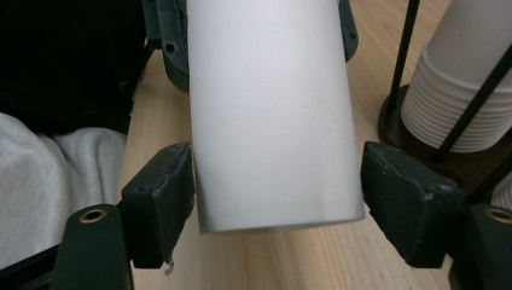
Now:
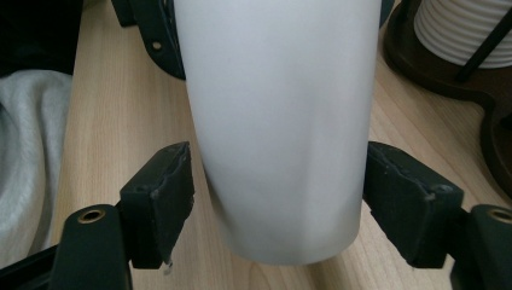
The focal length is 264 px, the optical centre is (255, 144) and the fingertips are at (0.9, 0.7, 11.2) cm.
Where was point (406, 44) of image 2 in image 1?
[394, 127]
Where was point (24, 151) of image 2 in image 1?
[90, 191]
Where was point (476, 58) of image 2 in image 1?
[448, 141]
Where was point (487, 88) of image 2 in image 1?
[458, 169]
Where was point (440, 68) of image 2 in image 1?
[421, 150]
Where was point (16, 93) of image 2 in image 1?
[81, 146]
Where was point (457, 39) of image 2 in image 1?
[434, 124]
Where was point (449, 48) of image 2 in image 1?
[429, 133]
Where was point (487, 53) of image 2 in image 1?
[457, 136]
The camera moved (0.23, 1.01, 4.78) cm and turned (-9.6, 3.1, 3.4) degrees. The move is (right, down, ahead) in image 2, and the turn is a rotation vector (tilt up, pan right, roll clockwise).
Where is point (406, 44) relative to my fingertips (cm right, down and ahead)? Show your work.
Same point in image 1: (394, 127)
Lens distortion: small
With the camera's turn undone = (394, 127) rotated by (9.6, -3.1, -3.4) degrees = (377, 75)
Shift in y = 75 - 44 = 31 px
Pixels from centre = 75 - 144 = -69 px
Depth = (focal length × move down - pixels from centre × move ahead) / shift = (264 × 1.01 - (-69) × 4.78) / 31 = (266.64 - (-329.82)) / 31 = 596.46 / 31 = 19.2 cm
Right of the camera ≈ 11.1 cm
Down from the camera ≈ -7.5 cm
Offset = (right, down, depth) - fingertips = (11.1, -7.5, 19.2) - (0.9, 0.7, 11.2) = (10.2, -8.2, 8.0) cm
If I closed now, would that point be between the fingertips? no
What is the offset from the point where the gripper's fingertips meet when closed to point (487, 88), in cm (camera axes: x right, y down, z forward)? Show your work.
Same point in image 1: (458, 169)
Lens distortion: small
With the camera's turn undone = (458, 169) rotated by (9.6, -3.1, -3.4) degrees = (436, 113)
Shift in x = 436 - 487 = -51 px
Pixels from centre = 436 - 255 = 181 px
Depth = (focal length × move right - pixels from centre × move ahead) / shift = (264 × 0.23 - 181 × 4.78) / (-51) = (60.72 - 865.18) / (-51) = -804.46 / (-51) = 15.8 cm
Right of the camera ≈ 14.1 cm
Down from the camera ≈ -3.4 cm
Offset = (right, down, depth) - fingertips = (14.1, -3.4, 15.8) - (0.9, 0.7, 11.2) = (13.2, -4.1, 4.6) cm
If I closed now, would that point be between the fingertips? no
